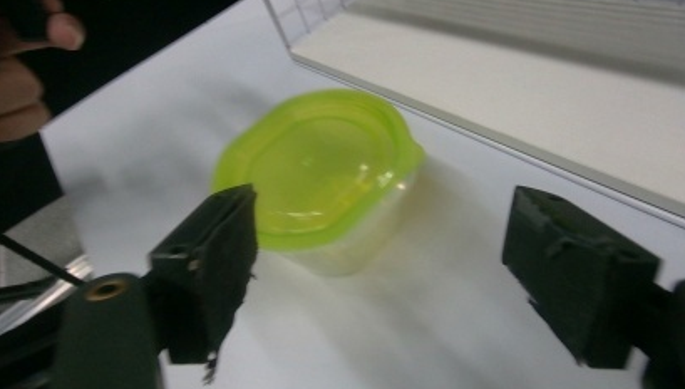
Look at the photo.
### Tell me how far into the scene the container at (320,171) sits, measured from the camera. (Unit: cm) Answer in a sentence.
The camera is 18.7cm from the container at (320,171).

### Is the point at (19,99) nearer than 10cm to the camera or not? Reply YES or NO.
NO

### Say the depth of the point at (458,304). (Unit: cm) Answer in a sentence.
It's about 17.9cm away.

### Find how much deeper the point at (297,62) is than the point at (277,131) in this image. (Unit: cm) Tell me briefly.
by 16.2cm

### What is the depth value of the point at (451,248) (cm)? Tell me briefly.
19.8cm or so.

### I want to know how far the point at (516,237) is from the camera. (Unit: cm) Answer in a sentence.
It's 9.1cm away.

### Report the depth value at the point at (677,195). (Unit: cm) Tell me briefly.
16.5cm.

